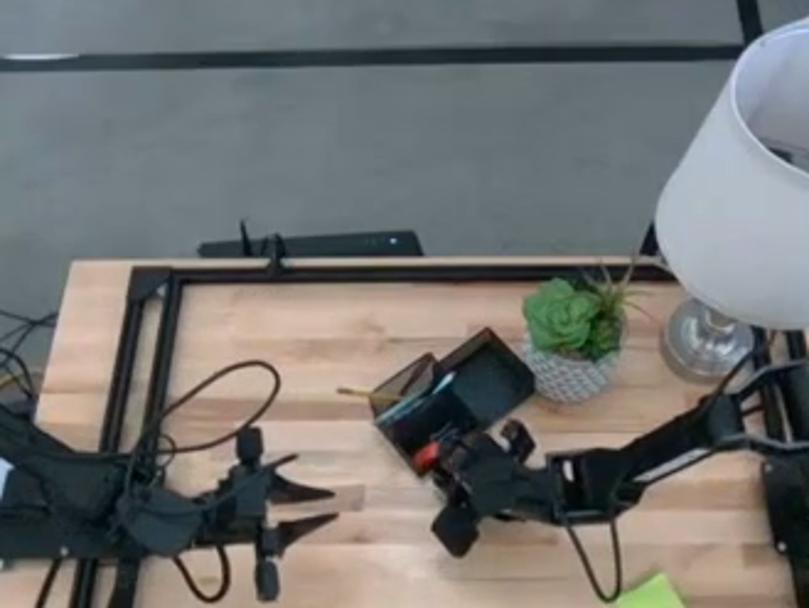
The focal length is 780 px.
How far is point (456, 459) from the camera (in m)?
0.929
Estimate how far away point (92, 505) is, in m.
0.784
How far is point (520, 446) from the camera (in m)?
1.003
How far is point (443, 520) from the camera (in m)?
0.935
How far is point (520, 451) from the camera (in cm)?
100.4
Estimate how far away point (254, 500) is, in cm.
78.4
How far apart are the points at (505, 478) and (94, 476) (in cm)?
42.1
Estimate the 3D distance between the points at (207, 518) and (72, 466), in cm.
14.2
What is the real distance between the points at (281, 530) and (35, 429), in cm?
26.1
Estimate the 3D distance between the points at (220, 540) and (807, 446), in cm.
58.3
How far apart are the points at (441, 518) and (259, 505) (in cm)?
24.1
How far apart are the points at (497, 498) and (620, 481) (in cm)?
13.1
